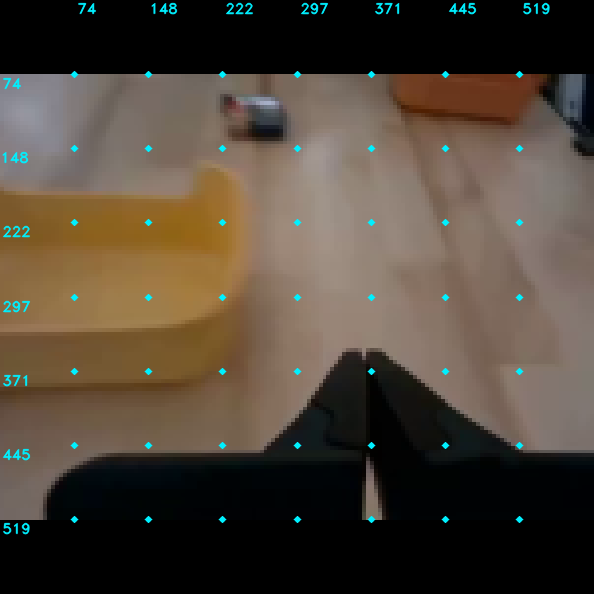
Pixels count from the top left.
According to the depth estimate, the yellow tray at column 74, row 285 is 224 millimeters from the camera.
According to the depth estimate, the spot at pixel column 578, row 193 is 334 millimeters from the camera.
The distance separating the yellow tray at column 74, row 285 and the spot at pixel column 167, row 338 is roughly 108 millimeters.
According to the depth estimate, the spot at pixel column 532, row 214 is 307 millimeters from the camera.
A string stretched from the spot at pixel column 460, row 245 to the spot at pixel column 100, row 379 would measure 233 millimeters.
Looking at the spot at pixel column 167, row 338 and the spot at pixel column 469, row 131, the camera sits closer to the spot at pixel column 167, row 338.
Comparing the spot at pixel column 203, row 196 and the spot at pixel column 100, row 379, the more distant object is the spot at pixel column 203, row 196.
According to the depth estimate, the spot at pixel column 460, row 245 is 274 millimeters from the camera.
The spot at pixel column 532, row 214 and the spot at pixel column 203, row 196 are 255 millimeters apart.
